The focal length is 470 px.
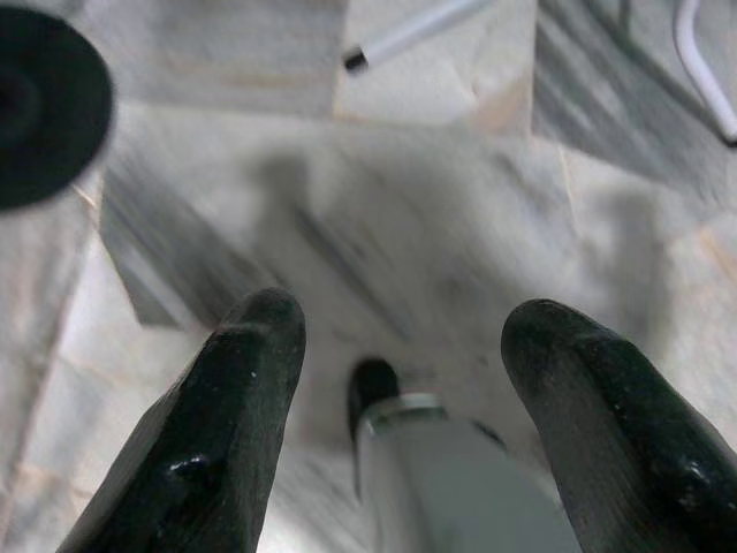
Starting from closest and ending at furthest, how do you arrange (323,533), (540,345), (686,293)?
(540,345) → (323,533) → (686,293)

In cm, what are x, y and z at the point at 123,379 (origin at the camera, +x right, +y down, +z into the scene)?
(-33.0, 13.7, 61.7)

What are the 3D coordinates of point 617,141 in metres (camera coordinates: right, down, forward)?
(0.370, -0.205, 0.703)

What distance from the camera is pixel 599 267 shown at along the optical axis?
678 millimetres

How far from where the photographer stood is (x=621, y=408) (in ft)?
0.205

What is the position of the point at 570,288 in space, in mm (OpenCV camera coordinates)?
(283, 17, 670)

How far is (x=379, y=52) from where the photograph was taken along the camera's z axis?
657mm

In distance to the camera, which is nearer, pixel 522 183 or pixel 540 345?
pixel 540 345

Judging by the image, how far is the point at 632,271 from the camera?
0.682 meters

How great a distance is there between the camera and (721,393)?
2.207 feet

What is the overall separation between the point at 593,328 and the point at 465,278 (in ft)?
1.921

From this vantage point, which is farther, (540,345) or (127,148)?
(127,148)

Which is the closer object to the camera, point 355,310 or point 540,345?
point 540,345

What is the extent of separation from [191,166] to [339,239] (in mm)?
230

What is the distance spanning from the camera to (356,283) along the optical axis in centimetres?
64.5

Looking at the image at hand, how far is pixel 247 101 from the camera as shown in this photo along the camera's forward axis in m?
0.664

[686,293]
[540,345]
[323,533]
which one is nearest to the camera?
[540,345]

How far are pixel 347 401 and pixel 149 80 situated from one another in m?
0.530

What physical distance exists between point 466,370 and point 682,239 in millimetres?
385

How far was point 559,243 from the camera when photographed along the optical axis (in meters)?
0.676

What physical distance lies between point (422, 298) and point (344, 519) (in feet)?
1.006

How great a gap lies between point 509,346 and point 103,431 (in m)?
0.664

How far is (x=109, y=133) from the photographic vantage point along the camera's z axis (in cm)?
64.8
